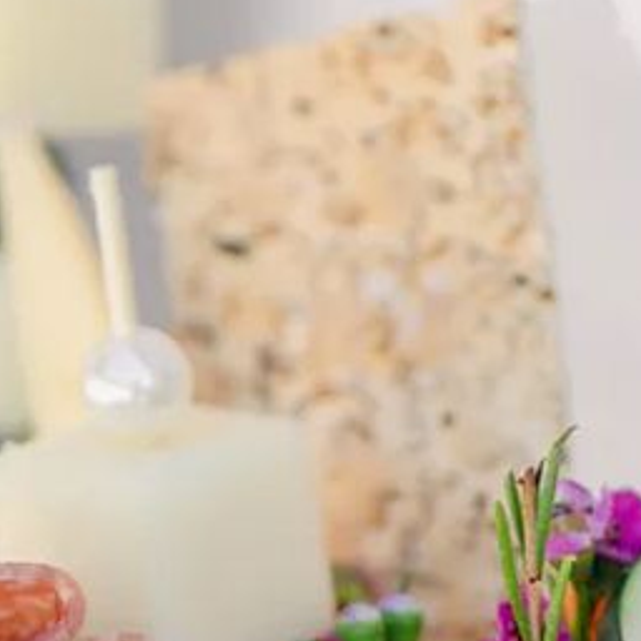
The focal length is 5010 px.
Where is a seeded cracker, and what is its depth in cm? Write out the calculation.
Pixel: (376, 276)
Endpoints: (316, 43), (459, 634)
Apparent size = √((459 - 316)² + (634 - 43)²) = 608 px
Actual size ≈ 6.9 cm
Distance = focal length · actual size / apparent size = 5010 · 6.9 / 608 = 56.9 cm
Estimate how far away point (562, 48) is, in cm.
57.6
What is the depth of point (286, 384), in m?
0.582
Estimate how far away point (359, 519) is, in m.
0.573
